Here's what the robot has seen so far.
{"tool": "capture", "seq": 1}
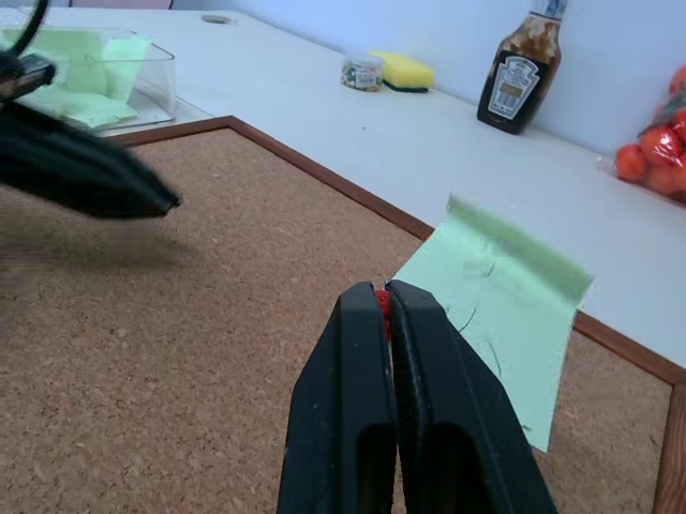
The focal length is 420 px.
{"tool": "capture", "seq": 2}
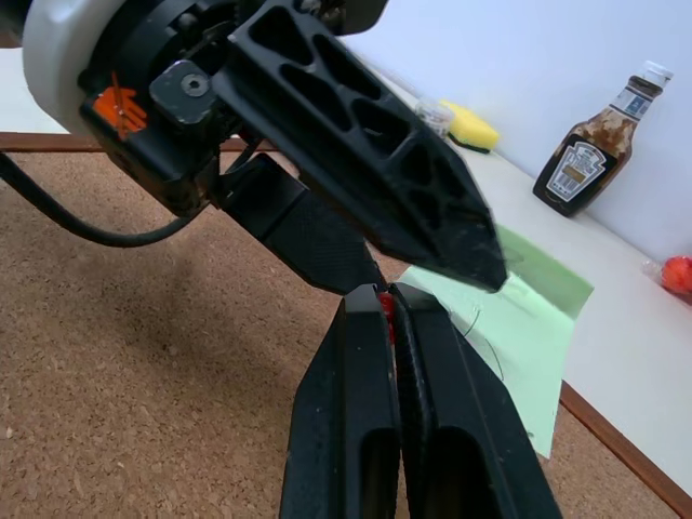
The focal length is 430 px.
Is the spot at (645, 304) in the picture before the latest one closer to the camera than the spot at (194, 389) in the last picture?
No.

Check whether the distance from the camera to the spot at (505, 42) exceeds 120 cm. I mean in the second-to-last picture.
No.

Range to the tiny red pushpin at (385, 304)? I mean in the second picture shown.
Around 8.0 cm.

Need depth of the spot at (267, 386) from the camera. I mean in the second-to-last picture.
Around 17.2 cm.

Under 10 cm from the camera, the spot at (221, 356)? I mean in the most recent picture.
No.

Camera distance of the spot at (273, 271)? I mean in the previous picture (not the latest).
Around 23.0 cm.

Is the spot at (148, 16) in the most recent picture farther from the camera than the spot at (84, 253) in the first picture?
No.

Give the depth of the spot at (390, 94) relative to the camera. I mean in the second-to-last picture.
Around 60.2 cm.

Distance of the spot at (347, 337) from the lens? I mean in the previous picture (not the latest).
Around 7.0 cm.

